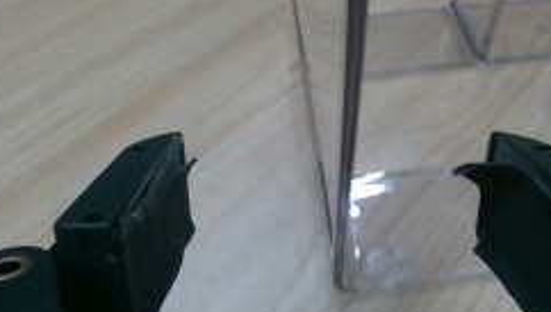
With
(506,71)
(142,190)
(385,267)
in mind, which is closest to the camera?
(142,190)

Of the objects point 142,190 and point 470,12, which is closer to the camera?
point 142,190

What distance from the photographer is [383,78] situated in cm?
22.4

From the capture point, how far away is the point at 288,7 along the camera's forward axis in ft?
0.86

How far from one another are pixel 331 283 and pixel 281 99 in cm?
9.0

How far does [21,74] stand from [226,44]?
0.10 meters

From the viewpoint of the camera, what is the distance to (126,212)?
7.9 cm

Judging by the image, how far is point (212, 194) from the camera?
19.1 cm

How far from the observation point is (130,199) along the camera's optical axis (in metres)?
0.08

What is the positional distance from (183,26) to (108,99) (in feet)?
0.19

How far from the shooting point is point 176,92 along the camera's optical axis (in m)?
0.23

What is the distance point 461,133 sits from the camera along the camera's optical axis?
0.20m

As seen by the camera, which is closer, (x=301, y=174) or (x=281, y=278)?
(x=281, y=278)

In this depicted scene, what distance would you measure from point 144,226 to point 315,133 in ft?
0.43

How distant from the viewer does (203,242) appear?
7.04 inches

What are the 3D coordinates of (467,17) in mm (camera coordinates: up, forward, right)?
(70, 246, 97)

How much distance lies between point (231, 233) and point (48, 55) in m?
0.14

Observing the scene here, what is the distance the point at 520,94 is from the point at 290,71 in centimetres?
10.2

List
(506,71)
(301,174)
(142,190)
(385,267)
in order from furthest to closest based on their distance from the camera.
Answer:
(506,71)
(301,174)
(385,267)
(142,190)

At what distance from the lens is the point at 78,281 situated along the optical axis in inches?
2.97

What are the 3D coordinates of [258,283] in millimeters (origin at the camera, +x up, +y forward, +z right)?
(-43, 167, -6)

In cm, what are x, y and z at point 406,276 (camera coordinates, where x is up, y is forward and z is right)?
(-4.1, 16.3, 4.4)

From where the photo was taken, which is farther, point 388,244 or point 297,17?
point 297,17
